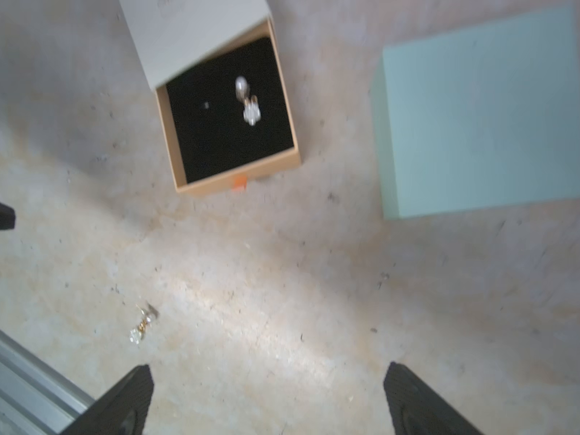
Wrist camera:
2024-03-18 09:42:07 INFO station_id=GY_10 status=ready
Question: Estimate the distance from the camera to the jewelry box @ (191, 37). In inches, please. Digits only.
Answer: 6.4

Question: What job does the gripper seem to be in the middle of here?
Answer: Putting earrings into a box

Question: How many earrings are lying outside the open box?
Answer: There is one earring outside the open box.

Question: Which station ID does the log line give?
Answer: GY_10

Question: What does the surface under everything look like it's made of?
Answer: Stone or concrete

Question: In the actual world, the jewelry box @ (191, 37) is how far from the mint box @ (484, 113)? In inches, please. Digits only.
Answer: 7.1

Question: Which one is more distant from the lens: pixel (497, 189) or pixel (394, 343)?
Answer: pixel (394, 343)

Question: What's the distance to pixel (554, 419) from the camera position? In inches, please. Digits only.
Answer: 6.4

